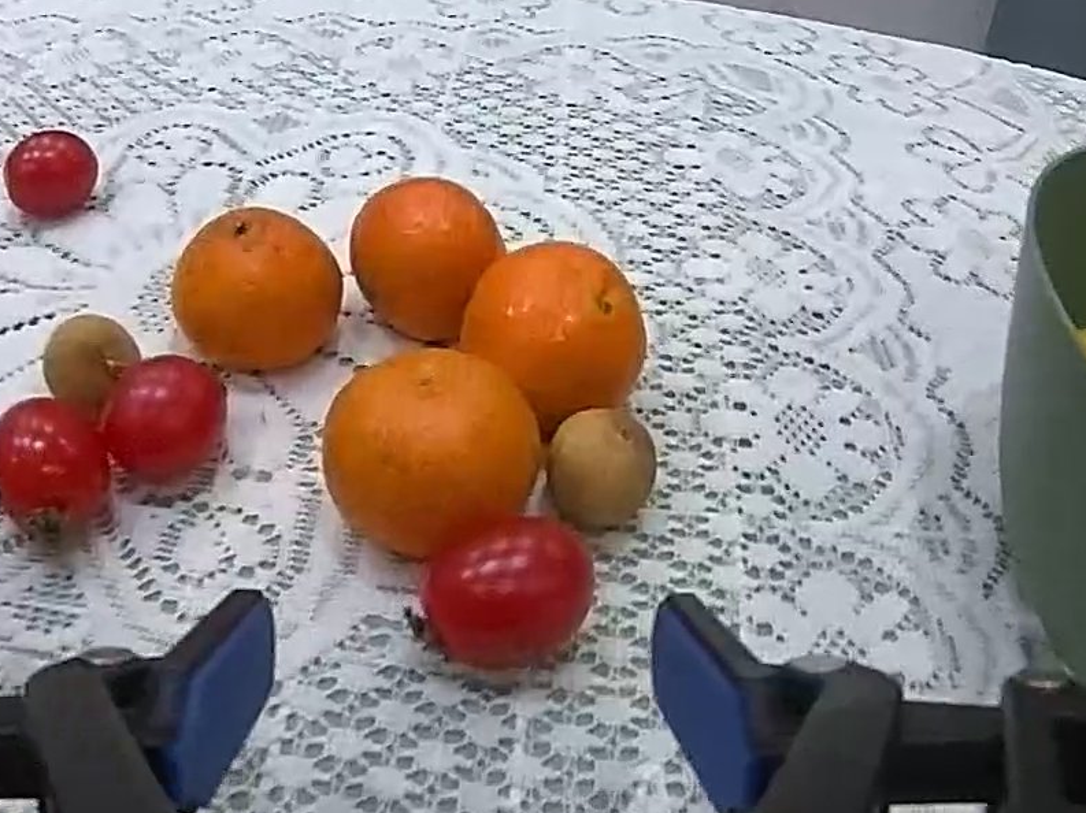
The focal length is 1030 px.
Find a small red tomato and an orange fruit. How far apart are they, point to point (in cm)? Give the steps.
Small red tomato: pixel (510, 587), depth ≈ 19.5 cm
Orange fruit: pixel (433, 445), depth ≈ 21.0 cm
Gap across the image ≈ 3.1 cm
Depth gap = 21.0 - 19.5 = 1.5 cm
Distance = sqrt(gap across the image^2 + depth gap^2) = sqrt(3.1^2 + 1.5^2) = 3.4 cm
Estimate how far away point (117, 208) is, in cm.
33.5
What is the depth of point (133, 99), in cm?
40.3
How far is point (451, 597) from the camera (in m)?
0.197
